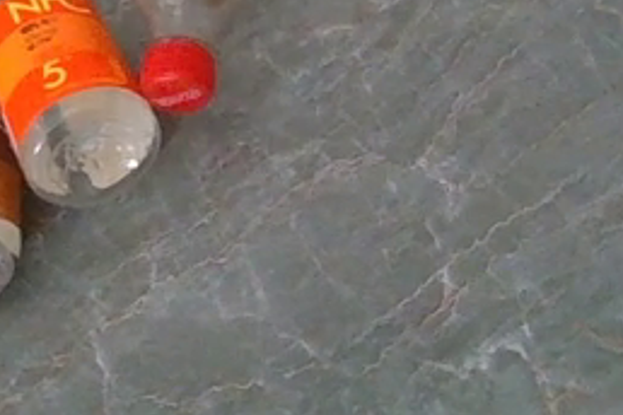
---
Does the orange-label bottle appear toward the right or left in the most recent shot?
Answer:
Left
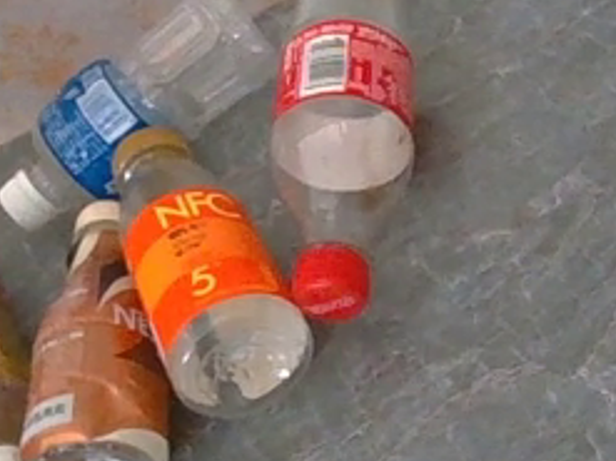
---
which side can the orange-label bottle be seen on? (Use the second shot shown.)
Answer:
Left
